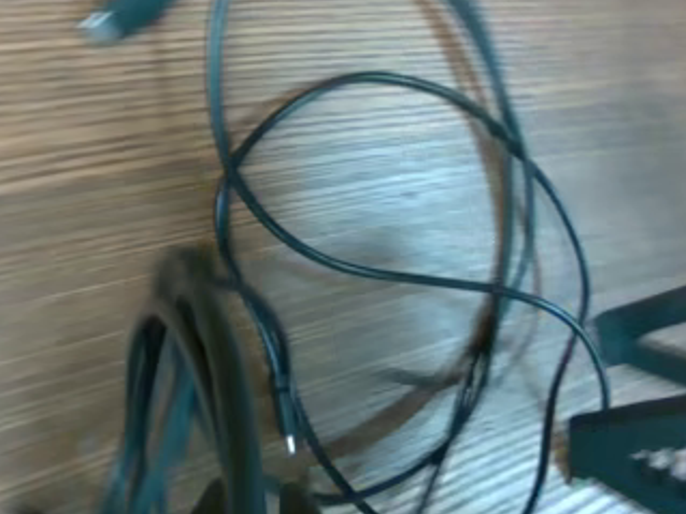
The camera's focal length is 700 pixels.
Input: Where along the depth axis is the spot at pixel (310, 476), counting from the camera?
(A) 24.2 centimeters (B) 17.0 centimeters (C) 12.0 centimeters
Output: A
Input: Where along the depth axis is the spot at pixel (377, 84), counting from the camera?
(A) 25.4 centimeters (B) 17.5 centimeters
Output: A
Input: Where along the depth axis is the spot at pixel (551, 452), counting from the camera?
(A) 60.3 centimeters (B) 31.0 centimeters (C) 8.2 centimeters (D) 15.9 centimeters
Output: B
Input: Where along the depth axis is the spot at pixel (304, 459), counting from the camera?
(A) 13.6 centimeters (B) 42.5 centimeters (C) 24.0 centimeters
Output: C
